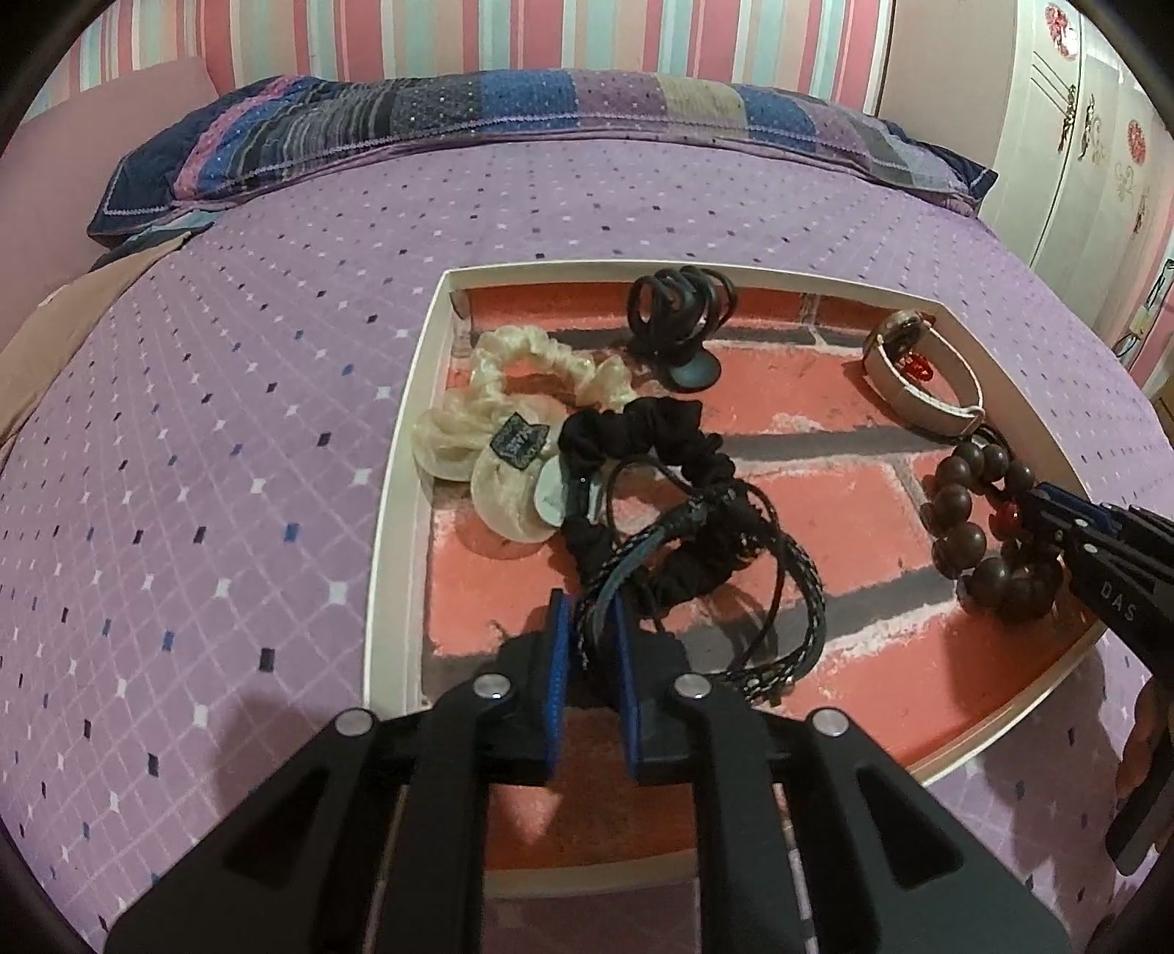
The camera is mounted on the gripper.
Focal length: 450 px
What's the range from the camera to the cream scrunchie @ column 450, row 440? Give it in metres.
0.14 m
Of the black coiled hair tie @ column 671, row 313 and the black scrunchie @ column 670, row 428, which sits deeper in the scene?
the black coiled hair tie
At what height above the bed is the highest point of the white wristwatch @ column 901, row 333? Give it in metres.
0.04 m
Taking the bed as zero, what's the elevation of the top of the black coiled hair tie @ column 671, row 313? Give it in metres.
0.05 m
